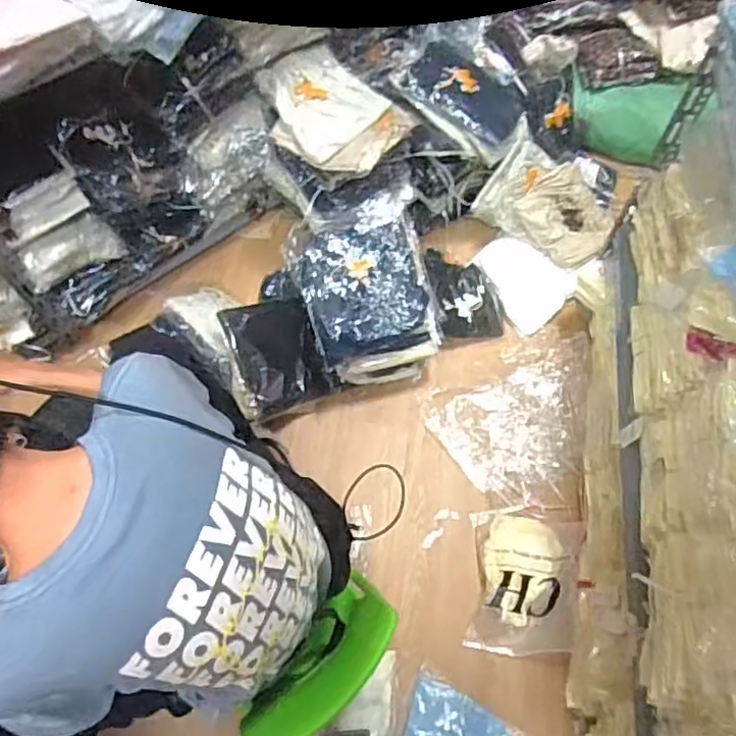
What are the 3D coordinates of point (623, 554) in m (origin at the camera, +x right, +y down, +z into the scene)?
(0.517, 0.377, 1.267)

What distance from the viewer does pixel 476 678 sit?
1.37m

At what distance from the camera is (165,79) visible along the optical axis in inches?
56.52

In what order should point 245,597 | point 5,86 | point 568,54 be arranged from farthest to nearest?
point 568,54 → point 5,86 → point 245,597

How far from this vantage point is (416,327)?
59.05 inches

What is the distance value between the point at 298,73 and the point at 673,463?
1232 mm

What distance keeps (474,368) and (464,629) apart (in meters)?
0.64

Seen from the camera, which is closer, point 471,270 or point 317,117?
point 317,117

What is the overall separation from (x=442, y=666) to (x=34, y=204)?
137.9 centimetres

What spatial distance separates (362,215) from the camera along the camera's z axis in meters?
1.51

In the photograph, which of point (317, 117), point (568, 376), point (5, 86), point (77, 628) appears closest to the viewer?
point (77, 628)

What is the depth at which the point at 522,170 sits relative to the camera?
1.82 metres

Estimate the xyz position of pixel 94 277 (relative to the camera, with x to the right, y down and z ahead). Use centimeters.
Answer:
(-71.8, -23.7, 164.1)

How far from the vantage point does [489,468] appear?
155.1 cm

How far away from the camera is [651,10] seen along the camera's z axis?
2.09 m

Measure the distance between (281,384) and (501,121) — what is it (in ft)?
2.98

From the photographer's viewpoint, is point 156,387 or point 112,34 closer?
point 156,387

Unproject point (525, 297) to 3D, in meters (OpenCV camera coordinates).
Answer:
(0.456, -0.205, 1.811)

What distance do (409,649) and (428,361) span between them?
0.70 meters

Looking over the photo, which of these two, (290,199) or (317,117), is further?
(290,199)

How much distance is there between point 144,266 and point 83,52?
0.65 meters

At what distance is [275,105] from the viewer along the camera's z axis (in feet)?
5.06

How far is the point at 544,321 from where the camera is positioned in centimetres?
176.1
